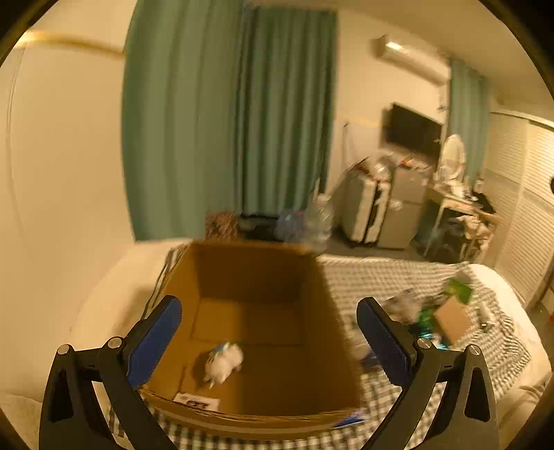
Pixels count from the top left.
The point at column 270, row 159 lies at a distance from the TV located at column 412, row 133 of about 58 in.
The photo places the suitcase located at column 362, row 208 at a depth of 65 in.
The TV located at column 412, row 133 appears at a camera distance of 62 in.
The white blanket located at column 111, row 298 is at a depth of 14 in.
From where the picture was taken, the white plush toy located at column 223, row 360 is about 11 in away.
